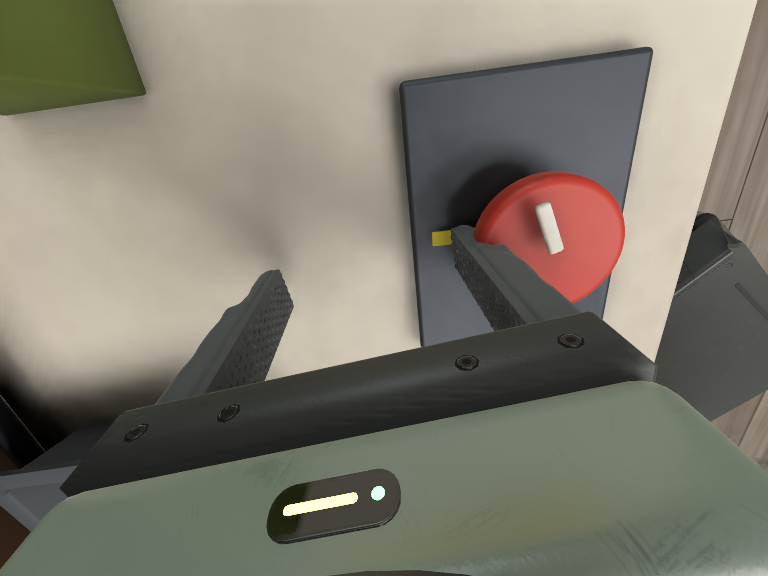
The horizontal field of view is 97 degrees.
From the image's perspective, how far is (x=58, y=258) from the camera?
0.703 feet

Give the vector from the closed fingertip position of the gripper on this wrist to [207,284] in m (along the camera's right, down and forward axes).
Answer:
(-0.105, 0.008, 0.032)

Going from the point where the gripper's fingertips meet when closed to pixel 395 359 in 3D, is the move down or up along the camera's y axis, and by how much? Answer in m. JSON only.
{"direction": "down", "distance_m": 0.026}

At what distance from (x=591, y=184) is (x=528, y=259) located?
38 millimetres

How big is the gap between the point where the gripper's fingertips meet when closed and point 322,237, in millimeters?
37

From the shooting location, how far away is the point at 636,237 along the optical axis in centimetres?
19.1

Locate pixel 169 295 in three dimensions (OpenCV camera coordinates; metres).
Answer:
(-0.140, 0.005, 0.222)

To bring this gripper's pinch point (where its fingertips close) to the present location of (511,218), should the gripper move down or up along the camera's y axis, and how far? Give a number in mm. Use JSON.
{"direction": "up", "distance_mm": 19}

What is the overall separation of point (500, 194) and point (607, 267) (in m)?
0.058

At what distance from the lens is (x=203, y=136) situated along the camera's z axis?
17.9 centimetres

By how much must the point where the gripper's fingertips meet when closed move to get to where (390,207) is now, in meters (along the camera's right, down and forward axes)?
(0.012, -0.035, 0.005)

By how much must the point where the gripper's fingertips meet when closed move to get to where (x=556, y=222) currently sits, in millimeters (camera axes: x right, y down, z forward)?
(81, -17, -42)

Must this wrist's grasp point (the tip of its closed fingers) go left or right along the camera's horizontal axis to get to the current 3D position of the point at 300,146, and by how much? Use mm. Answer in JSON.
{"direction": "left", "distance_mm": 36}

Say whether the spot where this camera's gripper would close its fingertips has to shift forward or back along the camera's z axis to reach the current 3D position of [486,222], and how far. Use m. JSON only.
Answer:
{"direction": "back", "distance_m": 0.039}

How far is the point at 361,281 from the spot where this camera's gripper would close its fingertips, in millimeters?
28

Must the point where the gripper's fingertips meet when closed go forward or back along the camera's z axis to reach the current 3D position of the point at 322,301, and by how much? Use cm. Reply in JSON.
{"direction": "forward", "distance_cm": 3.4}

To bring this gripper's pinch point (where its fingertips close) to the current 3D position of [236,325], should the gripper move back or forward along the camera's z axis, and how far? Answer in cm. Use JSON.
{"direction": "back", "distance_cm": 5.4}

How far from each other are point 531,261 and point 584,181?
0.037 m

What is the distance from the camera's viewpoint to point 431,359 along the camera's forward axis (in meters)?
0.072

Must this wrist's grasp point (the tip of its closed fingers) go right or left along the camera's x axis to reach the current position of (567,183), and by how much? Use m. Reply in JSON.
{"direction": "right", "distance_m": 0.082}
